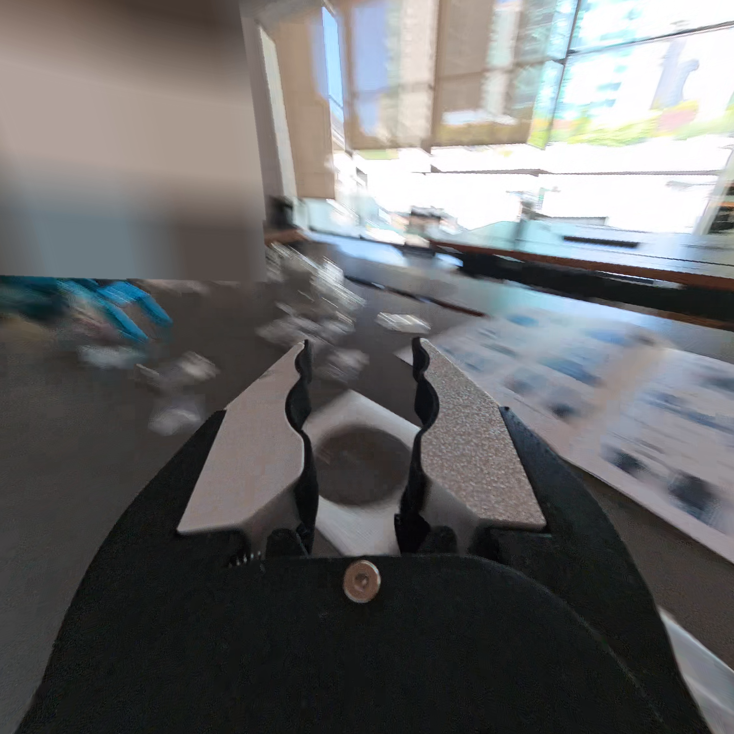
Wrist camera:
Input: Can you tell me which is farther away, the open instruction booklet at <595, 397> or the surface at <534, 161>?
Output: the surface at <534, 161>
Input: Measure the straight-line distance from the surface at <457, 522> to the open instruction booklet at <595, 397>. Round it. Spell it out.
Output: thirty-two centimetres
Input: quick check: the surface at <255, 457> or the surface at <390, 236> closer to cam?
Output: the surface at <255, 457>
Input: Checking: how far is the surface at <390, 236> from the surface at <255, 457>? Round it. Spell it out.
Output: four hundred sixty-eight centimetres
Input: What's the depth of the surface at <77, 388> in this frame? Round it. Spell it out.
Output: thirty-six centimetres
Input: In this picture, how far from the camera is the surface at <231, 386>? Round it. Spell it out.
Output: thirty-five centimetres
